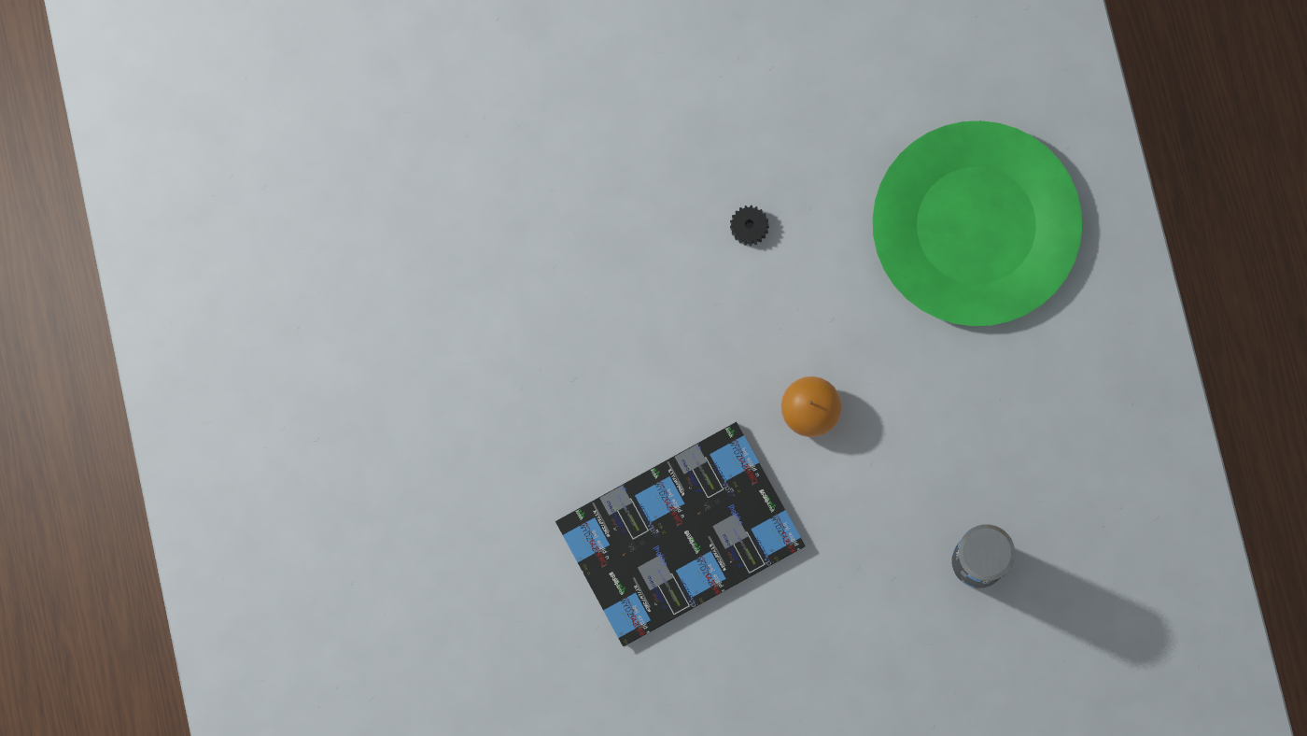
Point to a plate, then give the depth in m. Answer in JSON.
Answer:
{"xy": [976, 223], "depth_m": 2.772}

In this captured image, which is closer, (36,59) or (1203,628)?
(1203,628)

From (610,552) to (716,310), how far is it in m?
0.265

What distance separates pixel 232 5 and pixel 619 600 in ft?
2.398

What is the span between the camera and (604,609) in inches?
107.57

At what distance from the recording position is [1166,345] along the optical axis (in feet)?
9.020

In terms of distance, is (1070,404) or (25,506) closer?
(1070,404)

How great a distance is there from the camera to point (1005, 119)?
2.789 meters

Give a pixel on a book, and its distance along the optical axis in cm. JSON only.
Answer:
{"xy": [680, 533], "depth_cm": 273.8}

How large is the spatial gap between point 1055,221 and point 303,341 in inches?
30.04

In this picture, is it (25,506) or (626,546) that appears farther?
(25,506)

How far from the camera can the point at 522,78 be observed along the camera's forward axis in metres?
2.823

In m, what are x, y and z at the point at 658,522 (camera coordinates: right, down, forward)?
(0.005, 0.153, 2.741)

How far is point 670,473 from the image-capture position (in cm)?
274.6

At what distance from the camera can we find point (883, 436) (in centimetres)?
275.3

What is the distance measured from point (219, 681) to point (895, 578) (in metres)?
0.678

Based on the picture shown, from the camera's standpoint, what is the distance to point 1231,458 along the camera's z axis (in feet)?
11.467

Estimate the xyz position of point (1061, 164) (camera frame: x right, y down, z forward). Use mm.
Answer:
(407, -202, 2763)

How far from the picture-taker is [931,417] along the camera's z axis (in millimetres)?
2753
